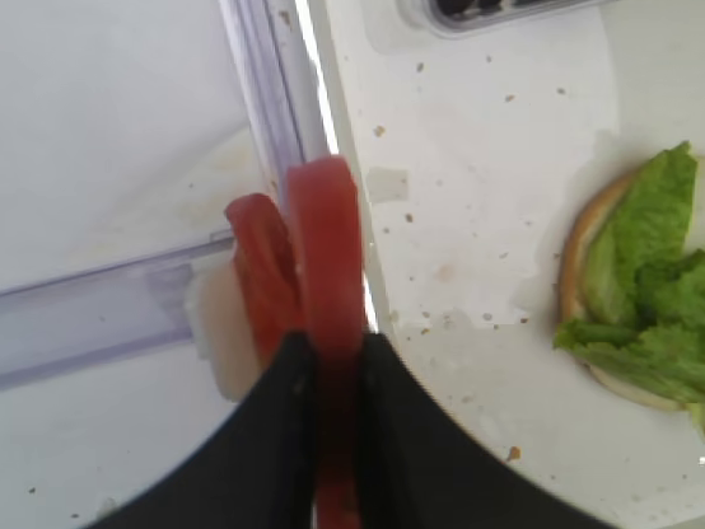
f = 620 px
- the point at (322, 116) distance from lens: 21.0 cm
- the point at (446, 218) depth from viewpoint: 22.6 cm
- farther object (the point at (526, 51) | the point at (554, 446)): the point at (554, 446)
